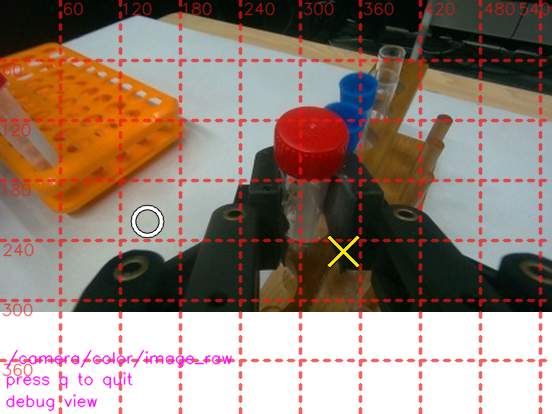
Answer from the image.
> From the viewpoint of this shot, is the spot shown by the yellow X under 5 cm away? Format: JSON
{"answer": false}
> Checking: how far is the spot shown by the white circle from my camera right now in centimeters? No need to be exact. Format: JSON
{"answer_cm": 22}
